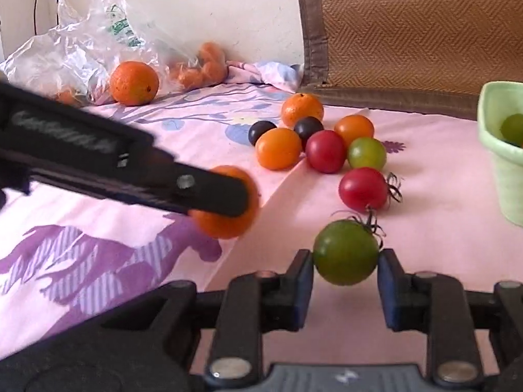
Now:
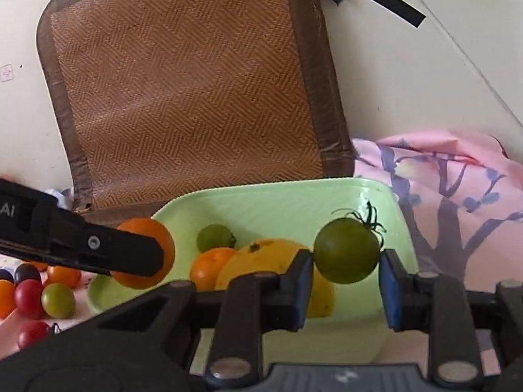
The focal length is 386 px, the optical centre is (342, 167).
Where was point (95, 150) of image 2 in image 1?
[341, 32]
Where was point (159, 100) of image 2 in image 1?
out of view
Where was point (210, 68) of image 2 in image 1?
out of view
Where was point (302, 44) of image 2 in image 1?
out of view
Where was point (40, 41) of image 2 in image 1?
out of view
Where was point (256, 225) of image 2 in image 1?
out of view
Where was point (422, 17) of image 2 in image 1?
out of view
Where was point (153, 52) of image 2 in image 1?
out of view
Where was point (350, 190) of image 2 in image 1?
out of view
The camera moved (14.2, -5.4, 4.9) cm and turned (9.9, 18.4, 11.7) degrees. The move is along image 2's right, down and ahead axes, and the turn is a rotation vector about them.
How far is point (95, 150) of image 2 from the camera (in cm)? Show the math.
In image 1: (341, 32)
Lens distortion: too large to triangulate
Depth: about 43.4 cm
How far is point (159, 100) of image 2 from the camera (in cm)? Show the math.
In image 1: out of view, so can't triangulate
Depth: about 41.3 cm
